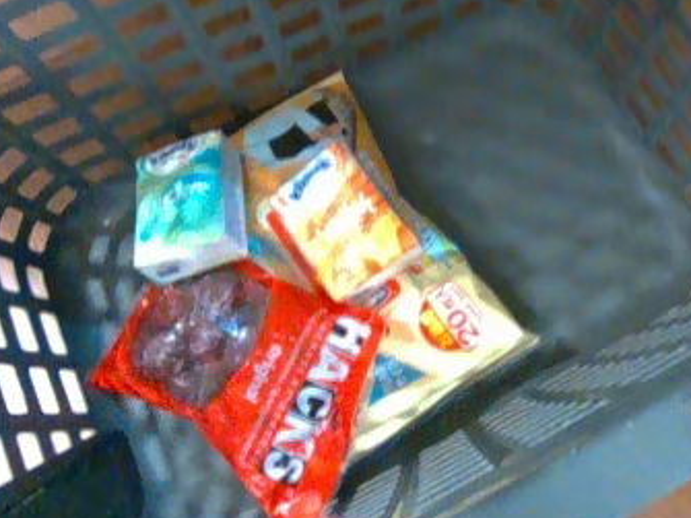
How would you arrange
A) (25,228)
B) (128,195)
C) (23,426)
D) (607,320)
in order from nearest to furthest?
(23,426) → (607,320) → (25,228) → (128,195)

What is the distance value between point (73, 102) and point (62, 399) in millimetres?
154

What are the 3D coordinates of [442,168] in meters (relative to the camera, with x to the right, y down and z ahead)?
(0.062, -0.058, 0.423)

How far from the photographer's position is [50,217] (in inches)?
16.87

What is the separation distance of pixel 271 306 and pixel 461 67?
206mm

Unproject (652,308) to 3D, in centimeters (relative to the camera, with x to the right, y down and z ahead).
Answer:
(18.3, 3.0, 37.5)

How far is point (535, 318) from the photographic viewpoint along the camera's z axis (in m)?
0.387

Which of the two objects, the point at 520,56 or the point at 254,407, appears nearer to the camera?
the point at 254,407

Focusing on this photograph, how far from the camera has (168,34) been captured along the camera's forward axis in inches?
14.06

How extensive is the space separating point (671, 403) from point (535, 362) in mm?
250

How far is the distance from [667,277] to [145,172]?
1.004ft

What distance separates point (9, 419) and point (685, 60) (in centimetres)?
37.1

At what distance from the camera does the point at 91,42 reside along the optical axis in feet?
1.129

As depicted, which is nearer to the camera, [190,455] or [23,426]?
[23,426]

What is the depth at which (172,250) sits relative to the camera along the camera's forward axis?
359 millimetres

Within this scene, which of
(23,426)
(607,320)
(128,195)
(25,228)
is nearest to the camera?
(23,426)

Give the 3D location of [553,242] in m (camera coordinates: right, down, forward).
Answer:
(0.128, -0.010, 0.397)

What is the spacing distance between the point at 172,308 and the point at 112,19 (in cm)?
14.9

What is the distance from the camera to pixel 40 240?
1.389ft

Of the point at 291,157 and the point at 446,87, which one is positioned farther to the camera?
the point at 446,87

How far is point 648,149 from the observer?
0.391 metres

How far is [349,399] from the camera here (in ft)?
1.123

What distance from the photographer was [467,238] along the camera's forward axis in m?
0.407
